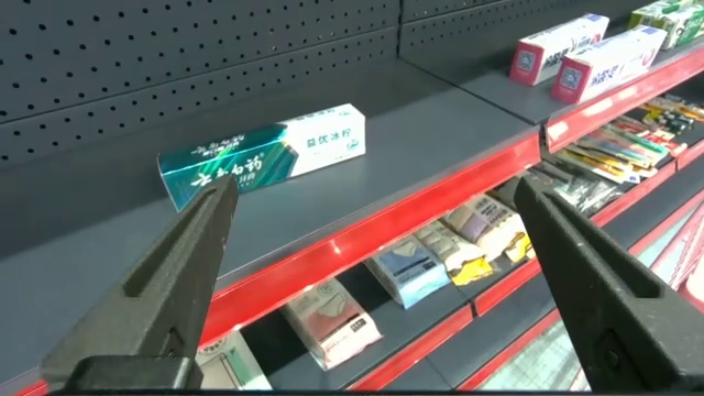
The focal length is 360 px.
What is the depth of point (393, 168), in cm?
41.5
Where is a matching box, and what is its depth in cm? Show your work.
Pixel: (612, 61)
Edge pixels: (600, 42), (617, 83)
Span in pixels = √((617 - 600)² + (83 - 42)²) = 44 px
Real span ≈ 6.4 cm
Distance from the camera = focal length × real span / span in pixels = 360 × 6.4 / 44 = 52.4 cm
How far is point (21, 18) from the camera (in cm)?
40.3
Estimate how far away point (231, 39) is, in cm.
51.9
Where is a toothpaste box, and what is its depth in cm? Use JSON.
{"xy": [543, 48], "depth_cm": 52.2}
